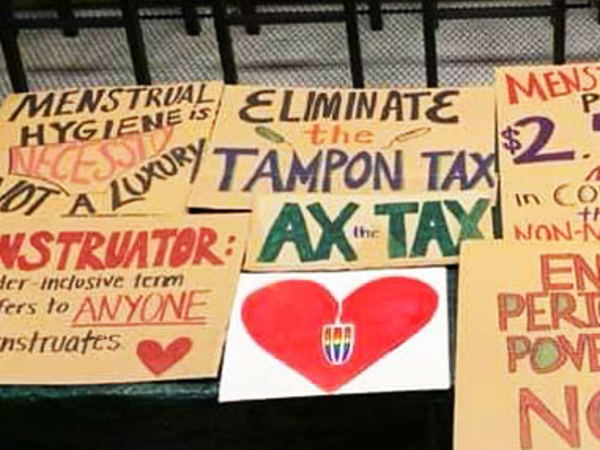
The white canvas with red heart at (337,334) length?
0.39 m
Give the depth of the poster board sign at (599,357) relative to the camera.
2.91 m
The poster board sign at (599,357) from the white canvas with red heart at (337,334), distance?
0.46 m
